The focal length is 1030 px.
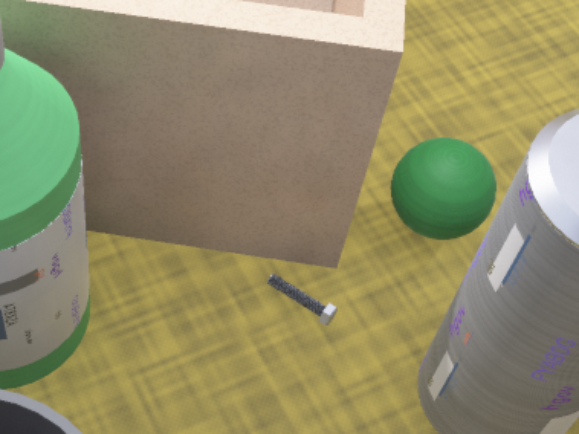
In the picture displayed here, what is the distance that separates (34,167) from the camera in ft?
0.925

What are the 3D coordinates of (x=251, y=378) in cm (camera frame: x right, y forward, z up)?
(-1.4, 37.6, -5.9)

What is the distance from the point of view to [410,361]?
0.388 metres

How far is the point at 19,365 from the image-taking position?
0.349 metres

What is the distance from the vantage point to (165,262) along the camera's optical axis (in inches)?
15.73

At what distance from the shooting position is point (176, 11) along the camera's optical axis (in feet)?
1.016

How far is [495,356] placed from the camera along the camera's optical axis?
0.317 meters

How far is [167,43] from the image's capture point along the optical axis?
315mm

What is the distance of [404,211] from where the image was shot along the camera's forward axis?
40.3 centimetres

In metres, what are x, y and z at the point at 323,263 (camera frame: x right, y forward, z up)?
(0.013, 0.406, -0.018)

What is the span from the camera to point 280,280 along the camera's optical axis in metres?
0.395
